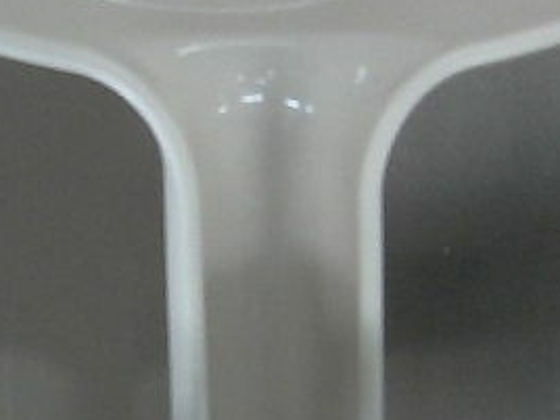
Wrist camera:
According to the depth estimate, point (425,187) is 208 mm from the camera.
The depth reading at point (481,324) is 214 mm.
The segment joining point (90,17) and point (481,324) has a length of 110 mm.
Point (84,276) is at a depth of 199 mm.
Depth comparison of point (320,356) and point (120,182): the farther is point (120,182).
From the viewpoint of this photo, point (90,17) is 156 mm away.
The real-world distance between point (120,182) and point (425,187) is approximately 64 mm.
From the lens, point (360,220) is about 145 mm away.
